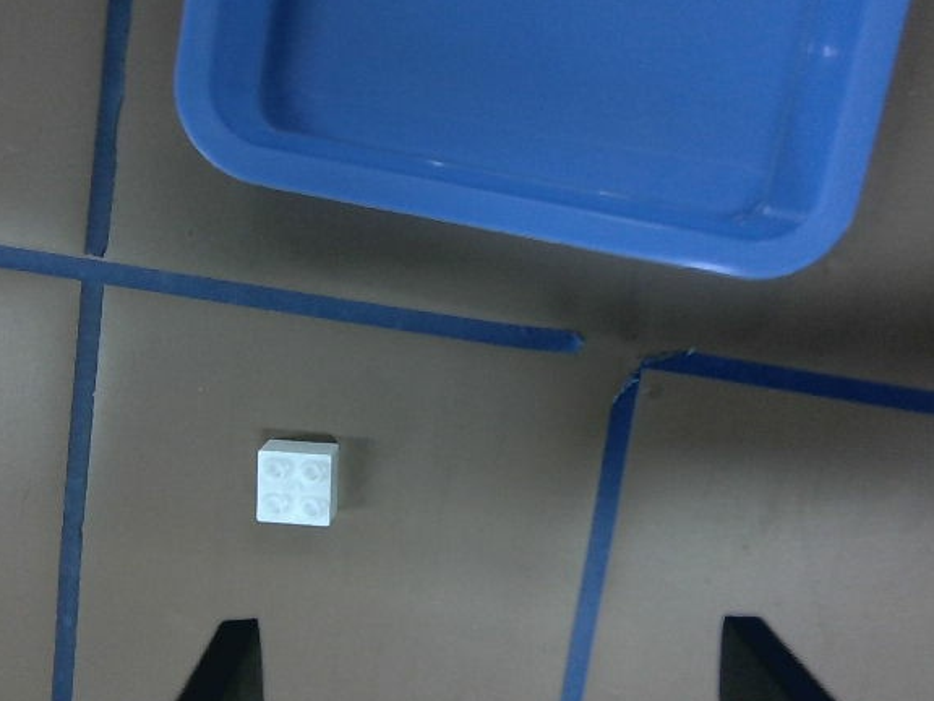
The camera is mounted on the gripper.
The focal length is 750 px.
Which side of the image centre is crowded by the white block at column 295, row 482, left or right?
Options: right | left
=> left
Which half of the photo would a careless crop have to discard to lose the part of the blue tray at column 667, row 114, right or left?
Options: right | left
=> right
